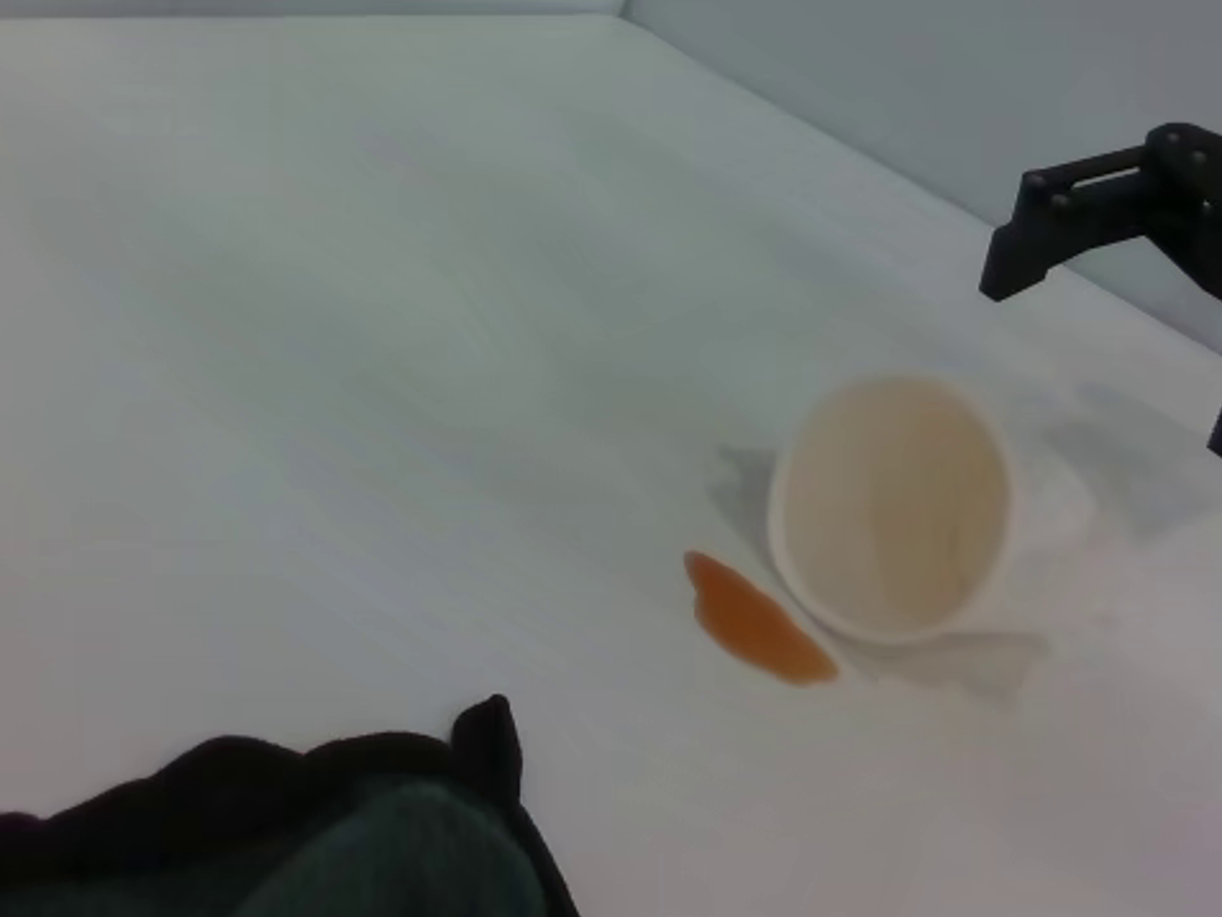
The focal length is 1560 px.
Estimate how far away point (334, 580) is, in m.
0.35
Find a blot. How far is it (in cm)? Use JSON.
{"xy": [736, 613], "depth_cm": 40.8}
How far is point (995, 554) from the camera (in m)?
0.41
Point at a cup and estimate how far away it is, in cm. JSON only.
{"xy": [923, 518], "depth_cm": 41.6}
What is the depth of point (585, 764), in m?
0.33
